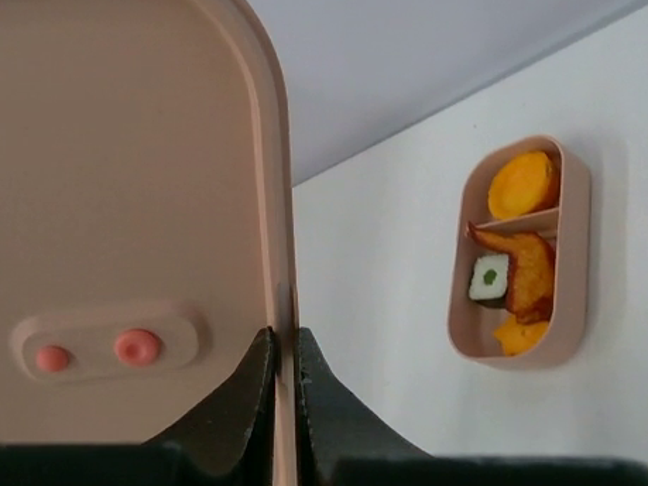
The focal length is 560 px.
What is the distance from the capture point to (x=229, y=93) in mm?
117

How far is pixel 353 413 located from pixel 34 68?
92 millimetres

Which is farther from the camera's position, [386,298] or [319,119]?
[319,119]

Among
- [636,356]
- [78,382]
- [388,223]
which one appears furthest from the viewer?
[388,223]

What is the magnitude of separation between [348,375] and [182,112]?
540mm

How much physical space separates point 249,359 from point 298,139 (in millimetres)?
710

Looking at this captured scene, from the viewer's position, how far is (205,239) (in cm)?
12.9

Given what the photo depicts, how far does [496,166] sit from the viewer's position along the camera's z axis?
50.7 centimetres

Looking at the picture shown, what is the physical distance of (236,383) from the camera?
0.10m

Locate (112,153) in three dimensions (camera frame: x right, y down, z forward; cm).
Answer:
(-4.6, -1.9, 11.8)

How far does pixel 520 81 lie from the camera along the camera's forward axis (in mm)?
571

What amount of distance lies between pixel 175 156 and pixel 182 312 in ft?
0.13

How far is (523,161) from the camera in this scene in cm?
48.3

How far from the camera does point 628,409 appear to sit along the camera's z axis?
0.36 m

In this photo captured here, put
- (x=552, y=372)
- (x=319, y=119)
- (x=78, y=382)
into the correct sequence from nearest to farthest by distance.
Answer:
(x=78, y=382), (x=552, y=372), (x=319, y=119)

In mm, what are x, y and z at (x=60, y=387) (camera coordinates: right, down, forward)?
(-70, 38, 141)

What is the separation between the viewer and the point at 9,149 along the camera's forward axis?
0.12 meters

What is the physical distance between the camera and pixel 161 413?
0.489 ft

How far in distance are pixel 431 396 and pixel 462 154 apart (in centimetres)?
25.8

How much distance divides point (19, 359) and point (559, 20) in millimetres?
542

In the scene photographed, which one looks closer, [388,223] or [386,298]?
[386,298]

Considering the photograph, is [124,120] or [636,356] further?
[636,356]

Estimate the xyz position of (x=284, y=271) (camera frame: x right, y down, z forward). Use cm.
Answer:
(-1.0, 0.7, 13.3)
